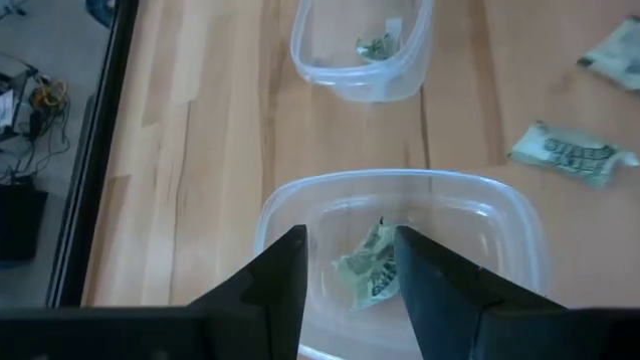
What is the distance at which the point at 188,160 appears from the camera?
1.025 feet

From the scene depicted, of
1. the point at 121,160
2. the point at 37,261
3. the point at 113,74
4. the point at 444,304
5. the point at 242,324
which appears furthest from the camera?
the point at 37,261

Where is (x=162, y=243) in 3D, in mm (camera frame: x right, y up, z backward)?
(-146, -59, -301)

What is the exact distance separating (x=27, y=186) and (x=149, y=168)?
2.459 meters

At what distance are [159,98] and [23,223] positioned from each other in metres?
2.400

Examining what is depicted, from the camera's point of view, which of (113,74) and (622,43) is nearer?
(622,43)

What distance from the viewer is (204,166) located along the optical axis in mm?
300

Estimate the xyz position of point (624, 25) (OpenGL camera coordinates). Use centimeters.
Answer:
(16.3, 8.2, -17.2)

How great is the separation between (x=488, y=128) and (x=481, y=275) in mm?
150

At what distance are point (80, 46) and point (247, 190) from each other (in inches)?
118.79

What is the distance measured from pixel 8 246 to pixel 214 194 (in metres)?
2.470

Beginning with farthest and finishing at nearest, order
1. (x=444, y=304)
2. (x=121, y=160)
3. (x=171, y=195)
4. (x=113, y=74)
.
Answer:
1. (x=113, y=74)
2. (x=121, y=160)
3. (x=171, y=195)
4. (x=444, y=304)

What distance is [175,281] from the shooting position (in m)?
0.282

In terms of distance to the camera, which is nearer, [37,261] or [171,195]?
[171,195]

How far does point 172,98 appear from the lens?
13.76 inches

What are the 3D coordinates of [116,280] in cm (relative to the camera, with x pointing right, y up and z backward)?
(-20.2, -9.9, -32.0)

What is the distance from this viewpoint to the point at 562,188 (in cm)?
16.9

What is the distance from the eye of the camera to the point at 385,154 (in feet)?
0.724

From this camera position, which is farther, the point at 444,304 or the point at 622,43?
the point at 622,43

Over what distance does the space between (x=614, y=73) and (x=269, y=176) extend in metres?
0.222

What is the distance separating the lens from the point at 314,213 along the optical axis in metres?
0.231

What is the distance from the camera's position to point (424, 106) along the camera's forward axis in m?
0.216

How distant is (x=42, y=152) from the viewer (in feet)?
7.746
